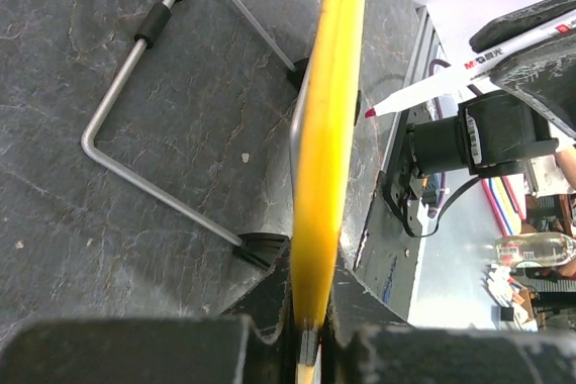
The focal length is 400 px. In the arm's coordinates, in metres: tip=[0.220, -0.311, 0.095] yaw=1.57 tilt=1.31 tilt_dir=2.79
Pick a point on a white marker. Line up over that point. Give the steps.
White marker: at (454, 78)
Where the gripper would land: (169, 264)
Error right in the image: about 0.028 m
Error up in the image: about 0.066 m
Image right, in the arm's axes = (cos(yaw), sin(yaw)) = (cos(1.57), sin(1.57)) = (0.001, 1.000)
Image up, in the arm's axes = (-sin(yaw), cos(yaw)) = (-1.000, 0.001)
Move = error right * image right + error up * image up = 0.028 * (0.001, 1.000) + 0.066 * (-1.000, 0.001) = (-0.066, 0.028) m
Goal = tip + move = (0.220, -0.311) + (-0.066, 0.028) = (0.154, -0.283) m
Distance to move = sqrt((-0.066)^2 + 0.028^2) = 0.072 m
Lined up already (within 0.02 m)? 0.072 >= 0.02, so no
